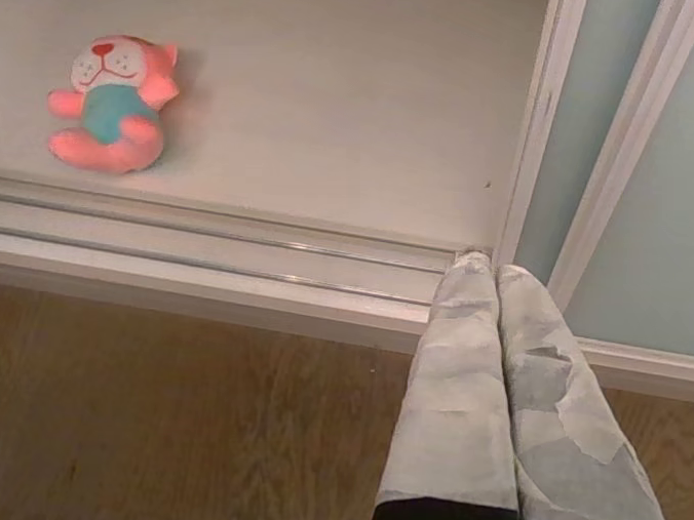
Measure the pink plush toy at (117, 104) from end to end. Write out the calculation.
True span ≈ 11.7 cm
Endpoints: (52, 91), (158, 113)
Span in pixels = √((158 - 52)² + (113 - 91)²) = 108 px
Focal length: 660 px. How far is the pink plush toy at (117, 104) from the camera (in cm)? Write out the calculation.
Distance from the camera = focal length × true span / span in pixels = 660 × 11.7 / 108 = 71.5 cm
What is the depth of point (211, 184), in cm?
72.6
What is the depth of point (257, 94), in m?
0.782
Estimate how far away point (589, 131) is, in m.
0.457
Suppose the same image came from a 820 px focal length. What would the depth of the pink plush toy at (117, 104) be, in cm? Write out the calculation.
Distance from the camera = focal length × true span / span in pixels = 820 × 11.7 / 108 = 88.8 cm
